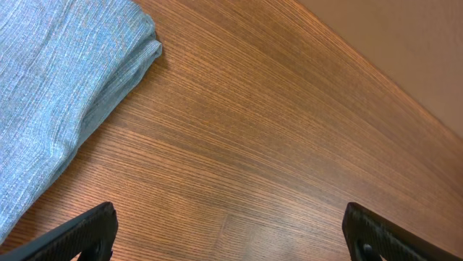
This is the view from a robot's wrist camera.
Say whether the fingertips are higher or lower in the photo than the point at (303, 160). Lower
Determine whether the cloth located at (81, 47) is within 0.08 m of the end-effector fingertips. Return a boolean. False
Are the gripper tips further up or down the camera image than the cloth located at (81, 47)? Down
